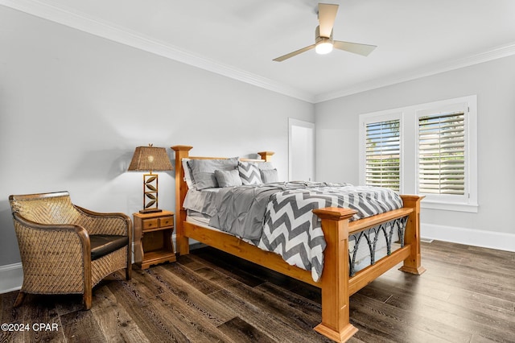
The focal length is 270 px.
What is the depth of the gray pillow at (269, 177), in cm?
408.2
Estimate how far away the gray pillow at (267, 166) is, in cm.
440.8
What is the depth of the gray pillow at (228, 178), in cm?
342.2
